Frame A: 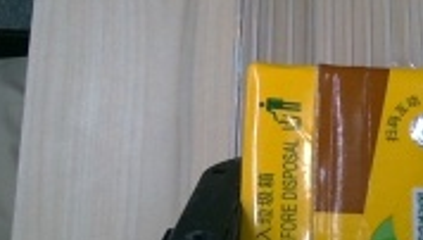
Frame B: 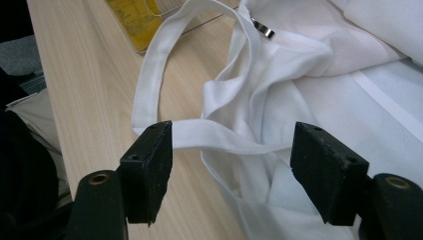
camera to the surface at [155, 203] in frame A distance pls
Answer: Roughly 25.6 centimetres
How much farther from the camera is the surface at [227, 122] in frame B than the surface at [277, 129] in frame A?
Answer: 9.0 centimetres
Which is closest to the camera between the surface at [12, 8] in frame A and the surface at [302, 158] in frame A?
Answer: The surface at [302, 158] in frame A
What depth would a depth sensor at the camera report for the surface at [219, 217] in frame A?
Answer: Roughly 6.8 centimetres
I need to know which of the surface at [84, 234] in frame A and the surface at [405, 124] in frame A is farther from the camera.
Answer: The surface at [84, 234] in frame A
